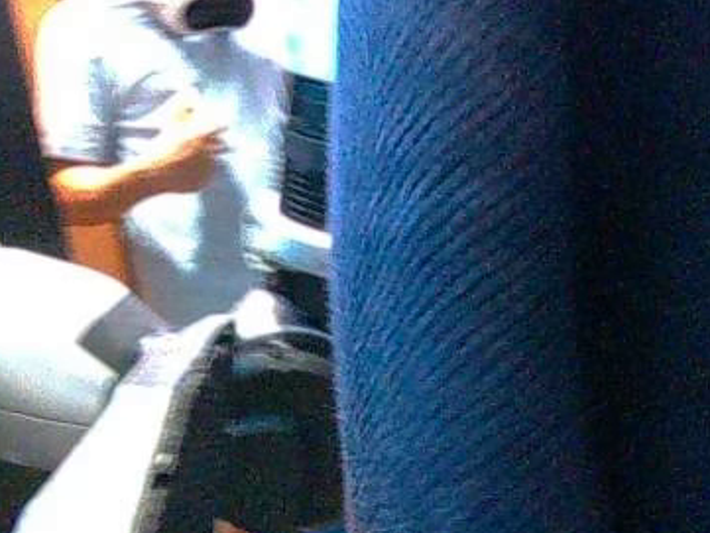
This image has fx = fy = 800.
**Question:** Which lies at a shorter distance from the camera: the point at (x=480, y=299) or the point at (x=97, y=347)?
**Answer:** the point at (x=480, y=299)

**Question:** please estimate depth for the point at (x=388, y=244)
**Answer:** 6.3 cm

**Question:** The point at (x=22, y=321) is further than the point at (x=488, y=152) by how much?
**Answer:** 15.9 cm

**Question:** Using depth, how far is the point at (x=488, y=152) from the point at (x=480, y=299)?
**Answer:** 1.1 cm

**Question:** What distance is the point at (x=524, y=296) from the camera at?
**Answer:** 6.0 cm

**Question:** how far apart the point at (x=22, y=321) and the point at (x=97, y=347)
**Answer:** 2.1 cm

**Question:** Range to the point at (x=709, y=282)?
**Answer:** 6.8 cm

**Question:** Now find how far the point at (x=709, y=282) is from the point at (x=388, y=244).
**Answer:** 2.8 cm

